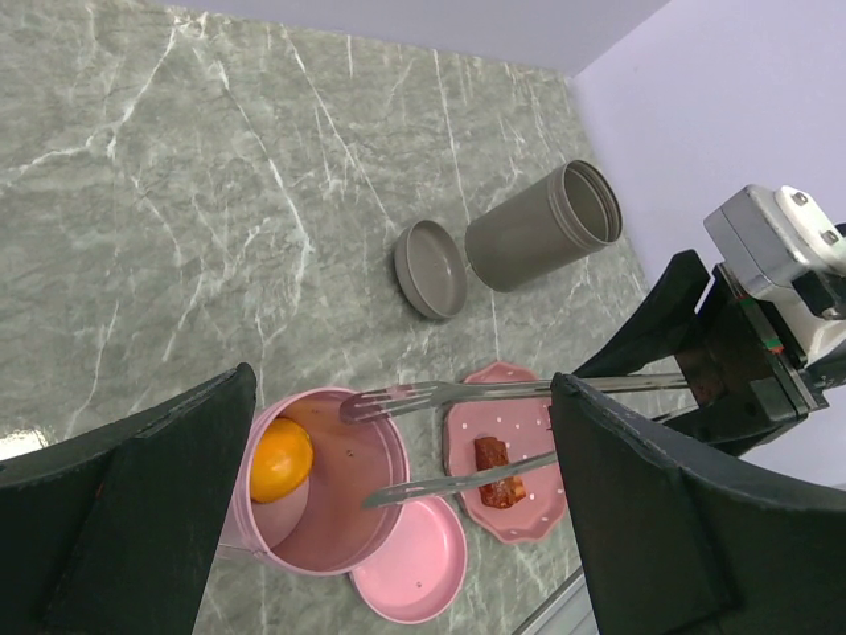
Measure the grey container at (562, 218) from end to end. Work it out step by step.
True size ≈ 18.3 cm
Opposite edges: (471, 262), (612, 192)
Size in pixels = √((612 - 471)² + (262 - 192)²) = 157 px
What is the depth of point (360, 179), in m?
0.58
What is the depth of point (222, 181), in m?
0.48
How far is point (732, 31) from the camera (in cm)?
78.5
